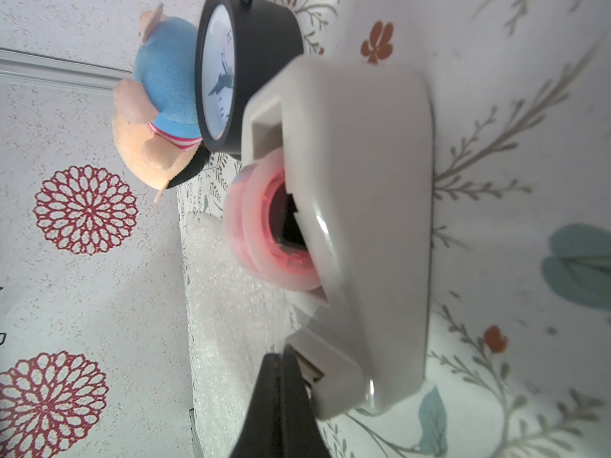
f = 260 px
Query: Please estimate how far the tape dispenser near (352,197) lies from pixel (477,389).
Result: 0.07 m
Query: I want to know how far the tape dispenser near (352,197) is from the camera.
Result: 0.08 m
Query: Distance of pixel (532,164) from the lens?
Result: 0.07 m
Query: How far does pixel (42,80) lie from the point of view of this shot?
Result: 0.41 m
Query: Tell me how far into the scene pixel (95,160) sits, measured from the camera.
Result: 0.48 m
Query: How far is pixel (104,199) from me, looking through this camera?
Result: 0.49 m
Query: Camera-to-pixel (216,269) range?
Result: 0.32 m
Query: Find the distance between pixel (180,213) and the camera.
Result: 0.50 m
